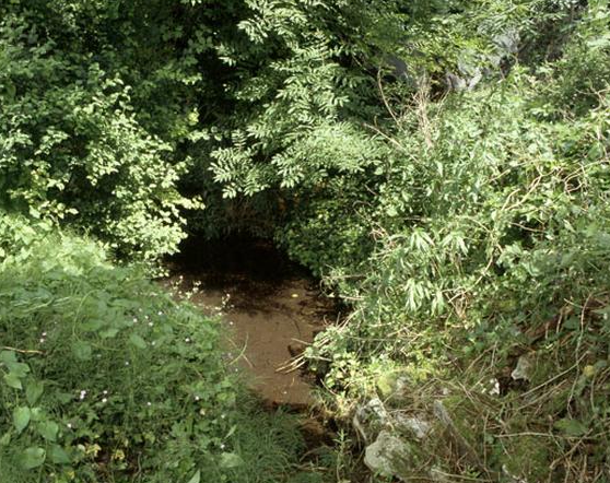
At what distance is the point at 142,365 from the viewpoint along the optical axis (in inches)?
121

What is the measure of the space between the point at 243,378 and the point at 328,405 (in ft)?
2.41

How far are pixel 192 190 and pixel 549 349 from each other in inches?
176

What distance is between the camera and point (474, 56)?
19.2 ft

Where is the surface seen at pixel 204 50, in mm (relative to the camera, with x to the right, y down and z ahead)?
(-970, -1843, 5564)

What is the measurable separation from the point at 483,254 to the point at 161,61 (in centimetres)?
359

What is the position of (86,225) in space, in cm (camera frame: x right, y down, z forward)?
(-198, -14, 514)

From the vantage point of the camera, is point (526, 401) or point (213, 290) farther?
point (213, 290)

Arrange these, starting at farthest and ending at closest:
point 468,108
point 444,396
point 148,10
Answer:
point 148,10 > point 468,108 > point 444,396

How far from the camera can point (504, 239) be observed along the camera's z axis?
3841 mm

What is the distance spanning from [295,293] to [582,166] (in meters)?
3.25

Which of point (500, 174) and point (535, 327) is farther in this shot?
point (500, 174)

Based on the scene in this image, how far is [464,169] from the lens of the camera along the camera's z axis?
3976 millimetres

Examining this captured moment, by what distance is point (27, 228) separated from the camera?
445 centimetres

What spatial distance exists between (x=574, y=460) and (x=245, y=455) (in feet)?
5.44

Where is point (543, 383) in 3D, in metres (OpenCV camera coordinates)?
(1.15, 0.68, 2.78)

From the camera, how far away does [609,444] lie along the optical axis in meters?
2.25

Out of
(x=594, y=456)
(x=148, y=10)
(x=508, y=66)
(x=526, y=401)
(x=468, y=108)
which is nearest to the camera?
(x=594, y=456)

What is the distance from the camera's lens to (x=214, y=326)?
12.9 feet

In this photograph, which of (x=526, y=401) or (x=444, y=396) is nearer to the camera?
(x=526, y=401)

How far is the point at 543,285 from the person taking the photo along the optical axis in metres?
3.12

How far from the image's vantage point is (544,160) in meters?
3.78

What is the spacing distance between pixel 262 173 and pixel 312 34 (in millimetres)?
1341
